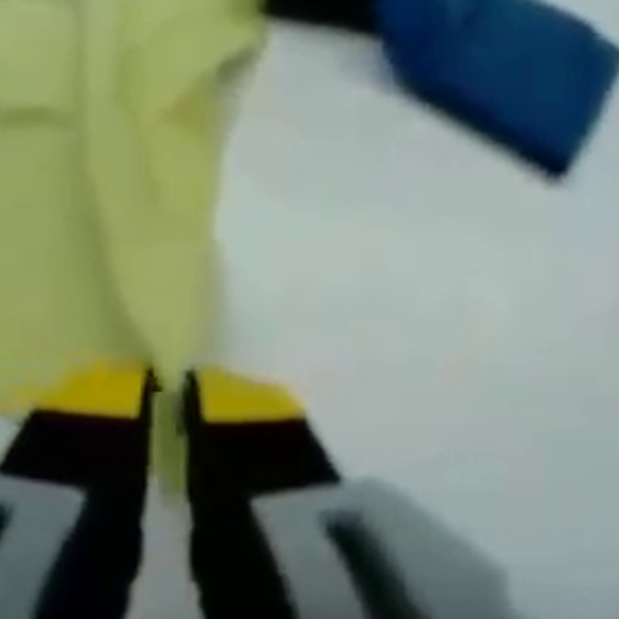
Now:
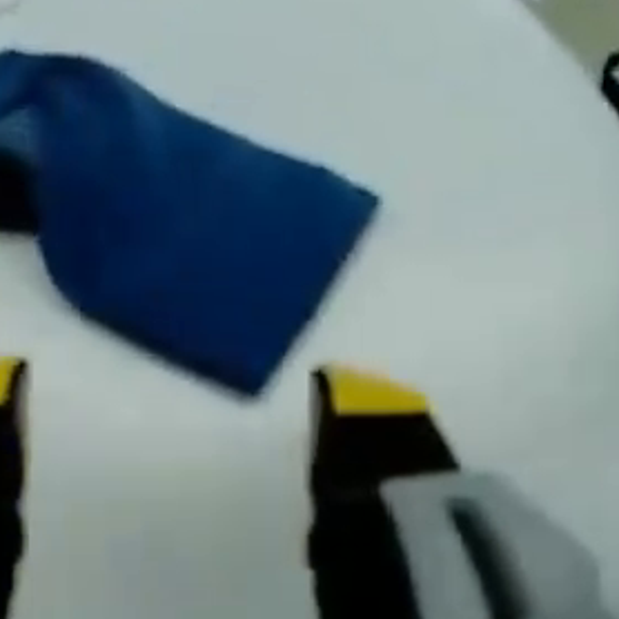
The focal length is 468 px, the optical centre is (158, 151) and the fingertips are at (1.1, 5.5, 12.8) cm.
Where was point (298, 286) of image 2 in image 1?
[579, 101]
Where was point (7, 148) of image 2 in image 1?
out of view
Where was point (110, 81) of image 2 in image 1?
out of view
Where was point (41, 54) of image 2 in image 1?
out of view
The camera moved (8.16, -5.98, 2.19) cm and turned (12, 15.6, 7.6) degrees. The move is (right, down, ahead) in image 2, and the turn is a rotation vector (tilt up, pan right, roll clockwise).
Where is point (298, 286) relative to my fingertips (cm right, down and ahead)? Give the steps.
In image 1: (579, 101)
Lens distortion: too large to triangulate
Depth by eye ≈ 16.4 cm
Right of the camera ≈ 5.2 cm
Down from the camera ≈ 5.0 cm
Offset = (right, down, depth) - fingertips = (5.2, 5.0, 16.4) - (1.1, 5.5, 12.8) = (4.1, -0.5, 3.6) cm
If I closed now, would that point be between the fingertips? no
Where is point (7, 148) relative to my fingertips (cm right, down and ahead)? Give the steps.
In image 1: out of view, so can't triangulate
Depth by eye ≈ 19.6 cm
Right of the camera ≈ -6.6 cm
Down from the camera ≈ -0.1 cm
Offset = (right, down, depth) - fingertips = (-6.6, -0.1, 19.6) - (1.1, 5.5, 12.8) = (-7.7, -5.6, 6.8) cm
If I closed now, would that point be between the fingertips? no
